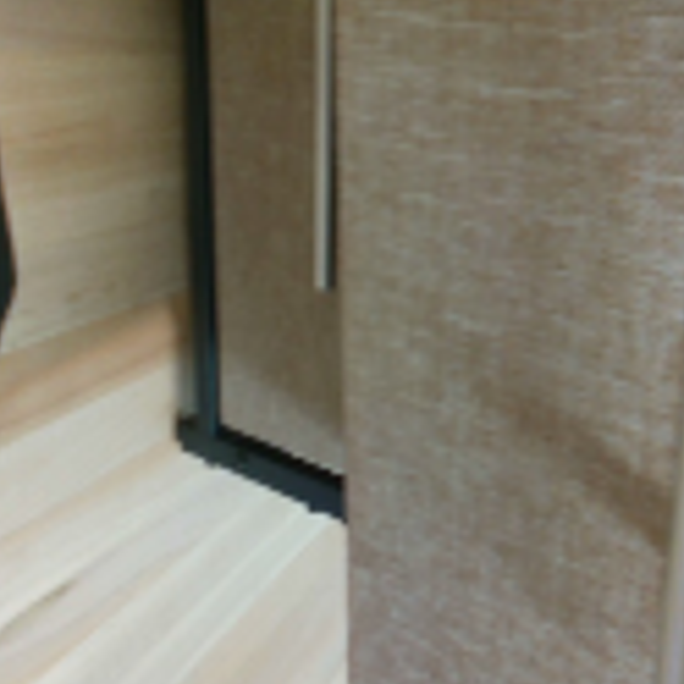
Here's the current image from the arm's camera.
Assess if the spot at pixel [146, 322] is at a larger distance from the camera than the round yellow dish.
No round yellow dish in view, so I can't say.
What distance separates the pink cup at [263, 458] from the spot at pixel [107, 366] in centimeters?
I don't see the pink cup anywhere in the frame.
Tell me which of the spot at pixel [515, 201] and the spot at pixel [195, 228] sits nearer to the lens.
the spot at pixel [515, 201]
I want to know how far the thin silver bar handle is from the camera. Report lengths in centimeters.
36.8 cm
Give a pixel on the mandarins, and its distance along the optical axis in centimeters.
I can't see the mandarins here.
